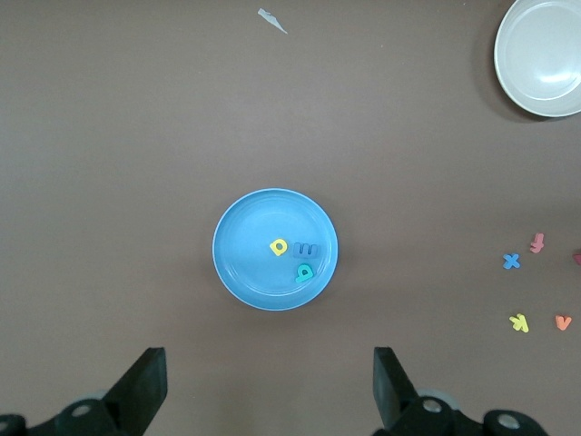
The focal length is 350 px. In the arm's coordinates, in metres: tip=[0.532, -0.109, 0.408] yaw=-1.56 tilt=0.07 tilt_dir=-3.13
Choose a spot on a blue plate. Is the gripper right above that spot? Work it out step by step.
Blue plate: at (270, 279)
Spot straight below the gripper: (286, 220)
Offset right in the picture ≈ -0.027 m
Offset up in the picture ≈ -0.097 m
Picture right, in the arm's axes = (cos(yaw), sin(yaw)) = (cos(-1.56), sin(-1.56)) = (0.011, -1.000)
Picture up, in the arm's axes = (-sin(yaw), cos(yaw)) = (1.000, 0.011)
Move = offset right × picture right + offset up × picture up = -0.027 × (0.011, -1.000) + (-0.097) × (1.000, 0.011) = (-0.097, 0.026) m
Target = tip + move = (0.532, -0.109) + (-0.097, 0.026) = (0.435, -0.083) m
Distance to move = √((-0.097)² + 0.026²) = 0.100 m
Lined up (within 0.02 m)? 0.100 ≥ 0.02, so no
